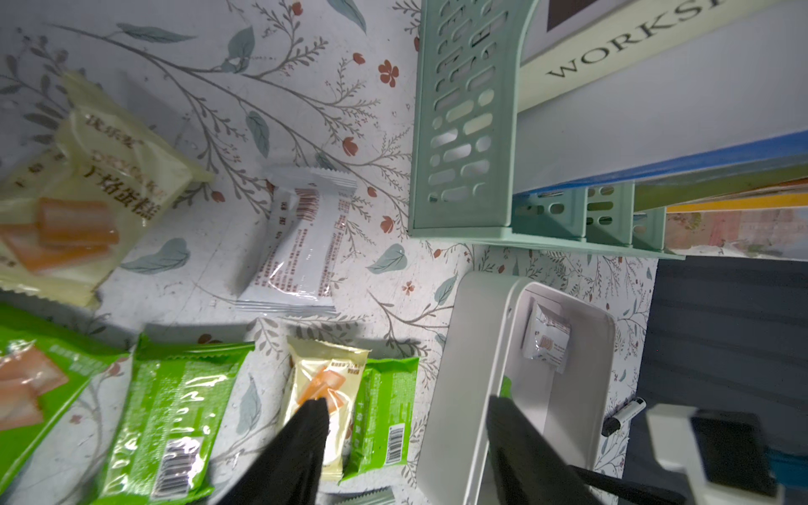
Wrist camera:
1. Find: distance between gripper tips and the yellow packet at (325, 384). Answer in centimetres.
9.1 cm.
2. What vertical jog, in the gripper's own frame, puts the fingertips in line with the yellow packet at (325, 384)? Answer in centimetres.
Down 5.4 cm.
